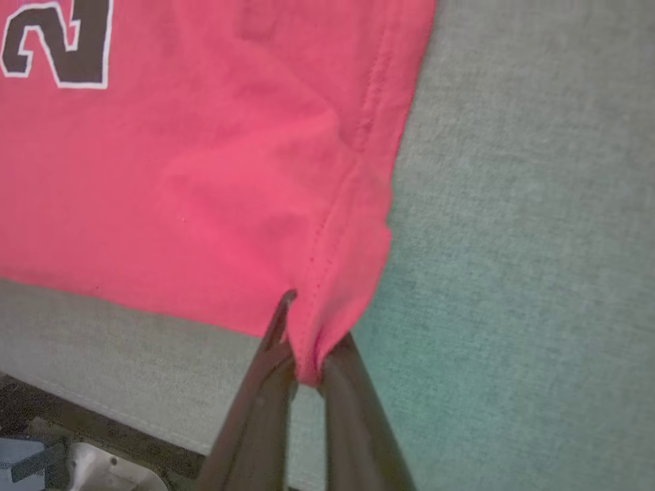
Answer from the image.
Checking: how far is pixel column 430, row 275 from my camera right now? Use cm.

13.1 cm

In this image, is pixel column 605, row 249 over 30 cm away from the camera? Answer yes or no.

no

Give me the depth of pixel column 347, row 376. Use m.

0.071 m

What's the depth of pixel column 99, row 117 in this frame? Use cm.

15.5 cm

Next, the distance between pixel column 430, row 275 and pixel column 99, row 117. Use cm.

16.6 cm

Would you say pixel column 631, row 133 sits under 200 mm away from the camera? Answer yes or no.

yes

